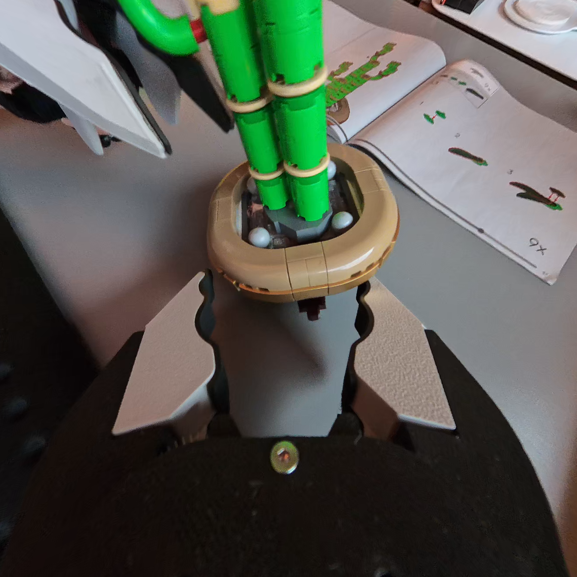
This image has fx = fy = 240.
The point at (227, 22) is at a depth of 0.06 m.
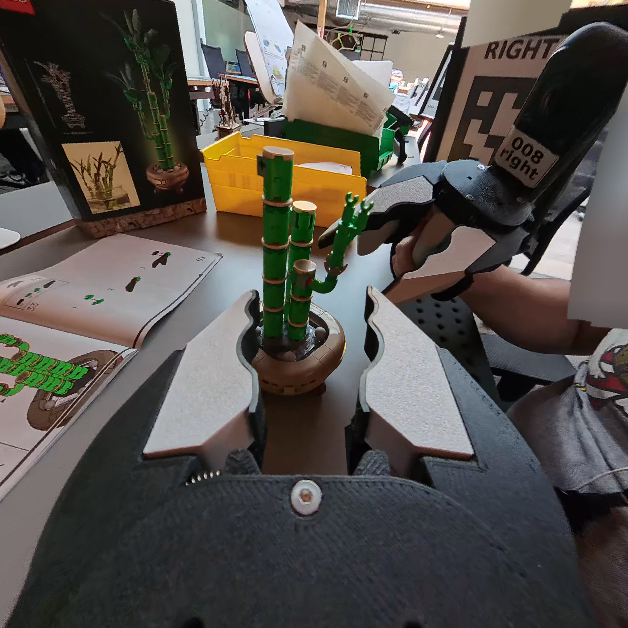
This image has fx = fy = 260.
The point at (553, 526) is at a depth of 0.05 m.
